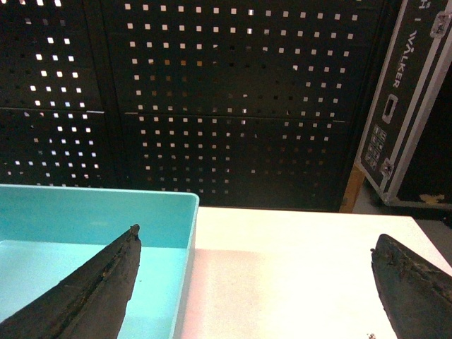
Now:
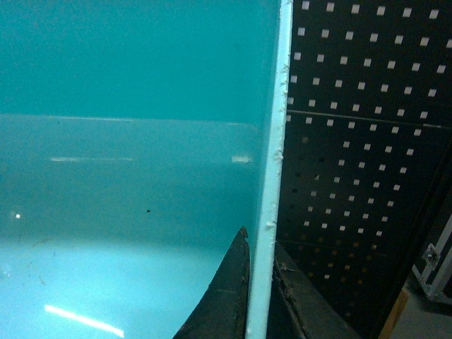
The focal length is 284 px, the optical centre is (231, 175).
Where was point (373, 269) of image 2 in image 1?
[332, 139]
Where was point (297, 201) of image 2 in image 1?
[263, 77]
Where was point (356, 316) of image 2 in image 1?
[322, 189]
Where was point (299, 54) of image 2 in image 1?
out of view
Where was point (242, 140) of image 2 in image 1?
out of view
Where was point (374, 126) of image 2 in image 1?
out of view
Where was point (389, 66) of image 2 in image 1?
out of view
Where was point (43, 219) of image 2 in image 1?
out of view
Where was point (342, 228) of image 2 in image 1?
[303, 101]
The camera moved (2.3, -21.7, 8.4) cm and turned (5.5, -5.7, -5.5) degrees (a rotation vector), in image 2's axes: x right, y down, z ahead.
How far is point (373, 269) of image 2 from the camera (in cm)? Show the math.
In image 1: (332, 139)
Lens distortion: small
Corrected for the turn = (332, 139) rotated by (-5.5, 5.7, 5.5) degrees = (366, 177)
Parallax in y = 177 - 269 = -92 px
Pixels from centre = 177 - 175 = 2 px
Depth = (focal length * move down - pixels from centre * move ahead) / parallax = (284 * (-21.7) - 2 * 8.4) / (-92) = (-6162.8 - 16.8) / (-92) = -6179.6 / (-92) = 67.2 cm
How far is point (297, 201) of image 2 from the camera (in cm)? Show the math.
In image 1: (263, 77)
Lens distortion: small
Corrected for the turn = (263, 77) rotated by (-5.5, 5.7, 5.5) degrees = (299, 110)
Parallax in y = 110 - 201 = -91 px
Pixels from centre = 110 - 175 = -65 px
Depth = (focal length * move down - pixels from centre * move ahead) / parallax = (284 * (-21.7) - (-65) * 8.4) / (-91) = (-6162.8 - (-546)) / (-91) = -5616.8 / (-91) = 61.7 cm
